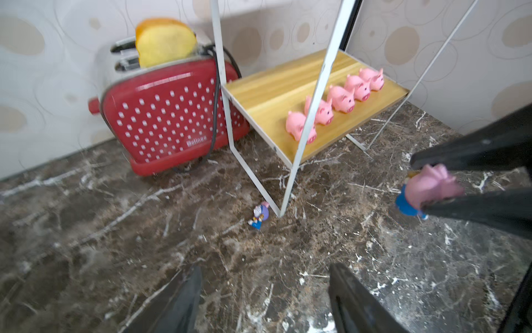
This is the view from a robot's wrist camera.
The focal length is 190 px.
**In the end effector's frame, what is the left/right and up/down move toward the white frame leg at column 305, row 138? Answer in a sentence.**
Move the gripper 0.046 meters to the right and 0.020 meters up.

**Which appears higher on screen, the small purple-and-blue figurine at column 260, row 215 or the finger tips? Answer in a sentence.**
In the image, the small purple-and-blue figurine at column 260, row 215 appears higher than the finger tips.

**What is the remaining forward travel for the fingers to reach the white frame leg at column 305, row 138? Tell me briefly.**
Around 0.135 meters to go.

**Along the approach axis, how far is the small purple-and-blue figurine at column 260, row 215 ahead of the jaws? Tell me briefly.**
Something like 0.205 meters.

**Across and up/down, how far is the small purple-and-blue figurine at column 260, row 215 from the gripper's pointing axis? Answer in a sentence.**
The sideways and vertical offset from the gripper's axis to the small purple-and-blue figurine at column 260, row 215 is 0.006 meters to the left and 0.141 meters down.

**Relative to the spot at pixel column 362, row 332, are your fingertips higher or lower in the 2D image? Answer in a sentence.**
The fingertips are higher in the 2D image.

